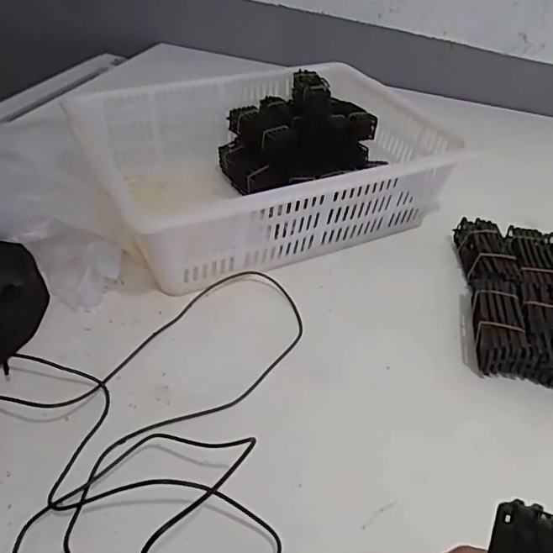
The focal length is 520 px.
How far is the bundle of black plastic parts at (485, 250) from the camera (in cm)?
70.2
